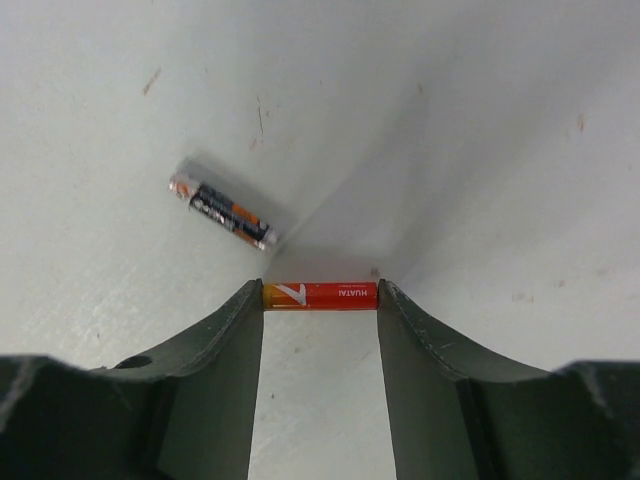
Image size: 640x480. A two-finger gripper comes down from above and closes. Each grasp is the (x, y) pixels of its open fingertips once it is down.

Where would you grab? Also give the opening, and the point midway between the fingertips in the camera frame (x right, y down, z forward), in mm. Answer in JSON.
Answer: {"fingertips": [[203, 242], [248, 175]], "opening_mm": 32, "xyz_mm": [-36, -12, 143]}

